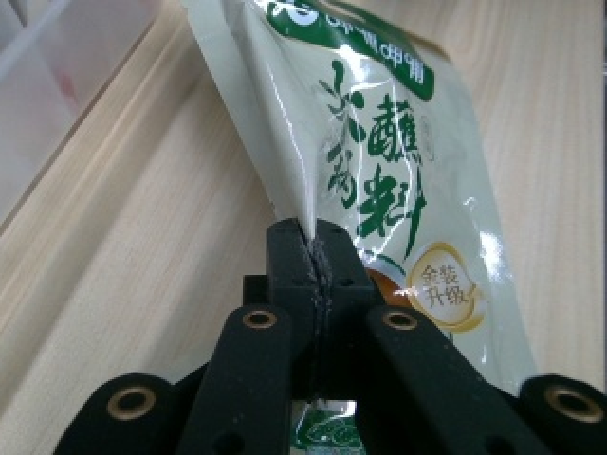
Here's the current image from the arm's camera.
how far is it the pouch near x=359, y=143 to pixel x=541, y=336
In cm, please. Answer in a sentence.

The segment joining the pouch near x=359, y=143 and pixel x=541, y=336 has a length of 9.4 cm.

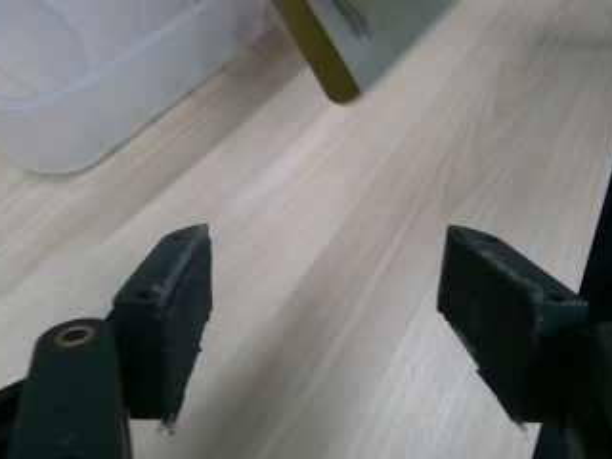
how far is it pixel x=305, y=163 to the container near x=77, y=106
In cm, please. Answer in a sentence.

The segment joining pixel x=305, y=163 and the container near x=77, y=106 has a length of 10.0 cm.

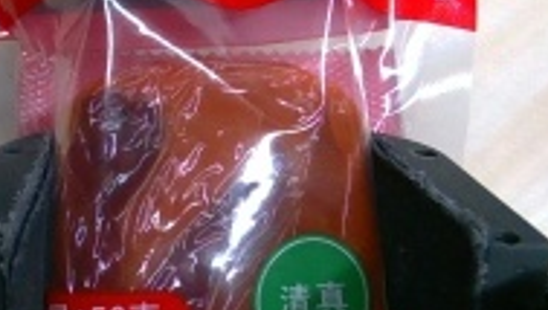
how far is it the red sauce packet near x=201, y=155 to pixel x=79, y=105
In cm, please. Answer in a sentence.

The segment joining the red sauce packet near x=201, y=155 and pixel x=79, y=105 has a length of 1.9 cm.

